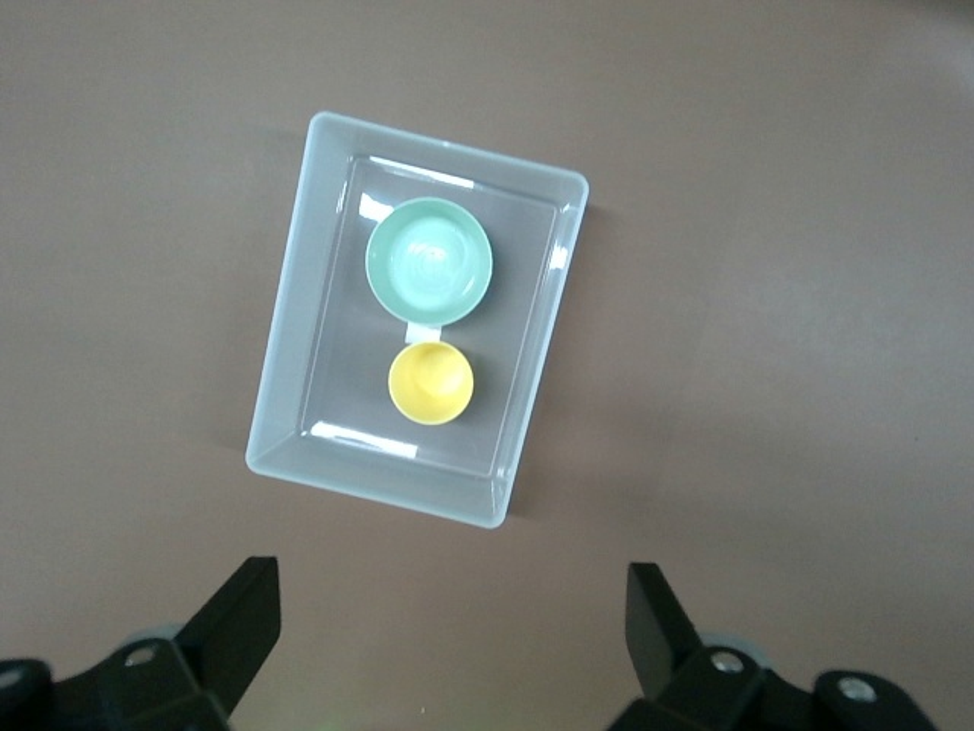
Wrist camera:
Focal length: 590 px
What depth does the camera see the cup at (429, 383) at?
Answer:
583 mm
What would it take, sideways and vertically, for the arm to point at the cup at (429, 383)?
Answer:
left by 51 mm, up by 15 mm
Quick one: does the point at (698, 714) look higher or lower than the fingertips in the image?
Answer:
lower
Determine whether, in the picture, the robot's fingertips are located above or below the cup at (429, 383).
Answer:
below
